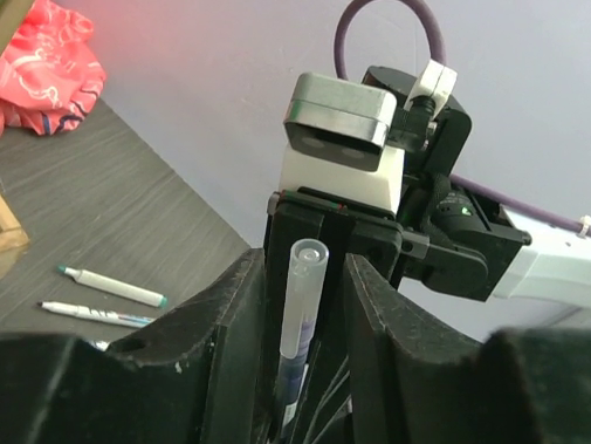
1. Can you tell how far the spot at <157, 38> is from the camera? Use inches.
26 inches
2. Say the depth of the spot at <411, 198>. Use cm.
30 centimetres
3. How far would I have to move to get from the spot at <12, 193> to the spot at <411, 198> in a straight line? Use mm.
371 millimetres
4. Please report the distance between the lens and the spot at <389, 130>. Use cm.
19 centimetres
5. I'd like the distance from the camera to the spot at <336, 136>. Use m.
0.18 metres
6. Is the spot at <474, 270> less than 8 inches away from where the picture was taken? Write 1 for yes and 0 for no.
0
